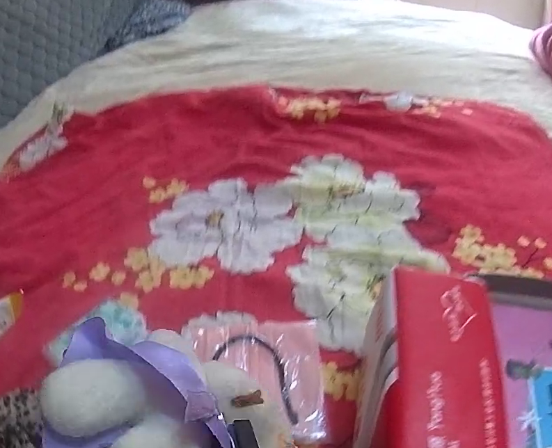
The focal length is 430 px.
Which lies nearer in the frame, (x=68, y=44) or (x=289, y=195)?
(x=289, y=195)

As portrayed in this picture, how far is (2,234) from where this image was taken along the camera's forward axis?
0.460 meters

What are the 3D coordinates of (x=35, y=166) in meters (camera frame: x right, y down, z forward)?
(-0.371, -0.107, 0.603)

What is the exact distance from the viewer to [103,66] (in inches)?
39.99

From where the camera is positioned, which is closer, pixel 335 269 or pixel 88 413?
pixel 88 413

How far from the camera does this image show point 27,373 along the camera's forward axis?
293 mm

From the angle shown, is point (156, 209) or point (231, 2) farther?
point (231, 2)

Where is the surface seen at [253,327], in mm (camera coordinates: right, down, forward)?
(-17, 79, 325)

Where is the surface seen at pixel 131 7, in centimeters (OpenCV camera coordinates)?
(-49.7, -87.5, 146.5)

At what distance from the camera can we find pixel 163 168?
21.47 inches

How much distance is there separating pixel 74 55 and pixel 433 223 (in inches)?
44.76

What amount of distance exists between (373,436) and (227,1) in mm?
1819

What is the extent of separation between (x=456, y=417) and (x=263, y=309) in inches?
7.51

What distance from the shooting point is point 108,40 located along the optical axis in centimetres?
129.9

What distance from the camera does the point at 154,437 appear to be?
0.091m

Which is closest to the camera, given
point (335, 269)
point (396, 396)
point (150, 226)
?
point (396, 396)

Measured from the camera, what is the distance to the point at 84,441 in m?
0.091

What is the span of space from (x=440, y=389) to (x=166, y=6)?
1.662 meters

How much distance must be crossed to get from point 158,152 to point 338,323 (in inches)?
14.84

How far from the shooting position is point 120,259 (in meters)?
0.410

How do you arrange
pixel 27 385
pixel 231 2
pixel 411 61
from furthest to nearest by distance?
pixel 231 2 → pixel 411 61 → pixel 27 385

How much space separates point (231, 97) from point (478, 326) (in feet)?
1.731

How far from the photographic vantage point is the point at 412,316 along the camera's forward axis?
230mm
